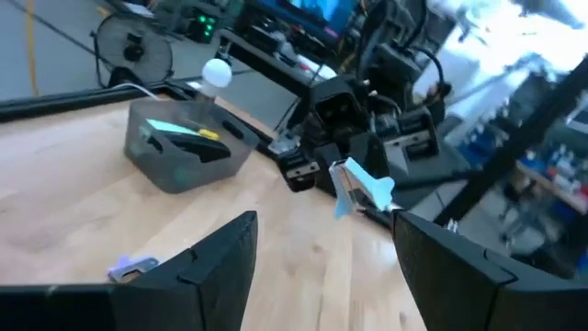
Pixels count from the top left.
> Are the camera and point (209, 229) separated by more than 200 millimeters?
yes
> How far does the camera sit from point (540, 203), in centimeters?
~377.8 centimeters
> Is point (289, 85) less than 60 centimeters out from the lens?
no
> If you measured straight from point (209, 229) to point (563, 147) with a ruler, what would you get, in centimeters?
~541.9 centimeters
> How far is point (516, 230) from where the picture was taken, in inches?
~152.4 inches
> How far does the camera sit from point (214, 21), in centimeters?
~477.5 centimeters
